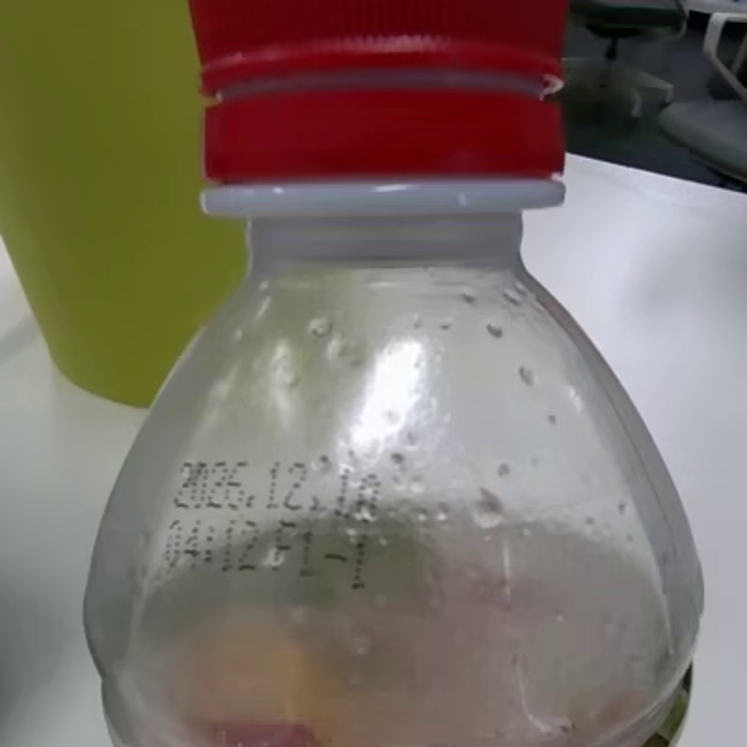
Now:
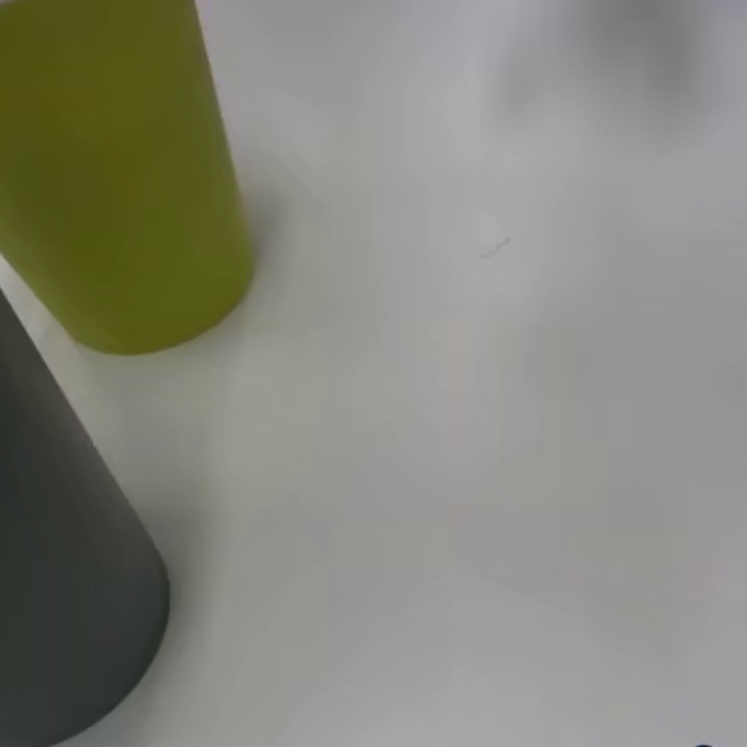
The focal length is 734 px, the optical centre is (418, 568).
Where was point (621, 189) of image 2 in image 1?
out of view
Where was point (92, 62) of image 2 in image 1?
[176, 9]
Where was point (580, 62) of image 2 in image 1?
[734, 290]
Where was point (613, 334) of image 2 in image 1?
[724, 580]
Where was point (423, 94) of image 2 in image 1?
[558, 265]
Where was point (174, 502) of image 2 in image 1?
[62, 594]
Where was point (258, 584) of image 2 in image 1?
out of view
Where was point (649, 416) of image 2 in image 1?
out of view
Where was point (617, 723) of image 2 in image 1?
out of view
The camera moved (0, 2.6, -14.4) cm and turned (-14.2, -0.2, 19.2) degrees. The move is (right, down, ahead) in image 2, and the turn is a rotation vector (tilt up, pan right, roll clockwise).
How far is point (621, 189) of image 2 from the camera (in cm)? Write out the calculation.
In image 1: out of view, so can't triangulate
Depth by eye ≈ 54.6 cm
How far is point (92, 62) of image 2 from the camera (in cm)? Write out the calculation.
In image 1: (176, 9)
Lens distortion: too large to triangulate
Depth by eye ≈ 35.6 cm
